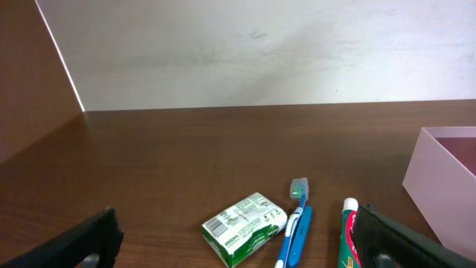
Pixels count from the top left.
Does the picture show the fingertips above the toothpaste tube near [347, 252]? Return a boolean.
true

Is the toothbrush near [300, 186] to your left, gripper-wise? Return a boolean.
false

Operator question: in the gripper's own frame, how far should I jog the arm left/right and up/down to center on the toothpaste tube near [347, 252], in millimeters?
right: 110 mm, down: 140 mm

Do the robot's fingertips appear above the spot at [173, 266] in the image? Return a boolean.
true

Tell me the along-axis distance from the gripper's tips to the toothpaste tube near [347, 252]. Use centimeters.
9.3 cm

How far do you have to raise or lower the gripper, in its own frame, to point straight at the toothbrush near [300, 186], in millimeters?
down: 137 mm

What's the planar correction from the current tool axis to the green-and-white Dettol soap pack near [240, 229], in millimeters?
right: 2 mm, down: 131 mm

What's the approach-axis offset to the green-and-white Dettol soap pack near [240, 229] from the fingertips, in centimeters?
11.4 cm

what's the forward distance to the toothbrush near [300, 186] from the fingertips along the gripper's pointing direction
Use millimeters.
195 mm

